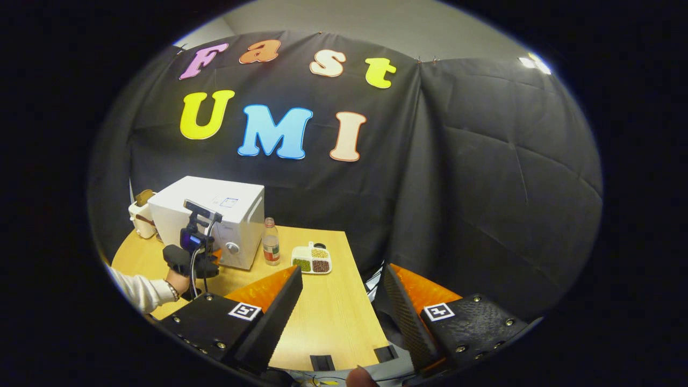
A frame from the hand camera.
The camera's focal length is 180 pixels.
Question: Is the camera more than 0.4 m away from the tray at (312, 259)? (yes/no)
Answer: yes

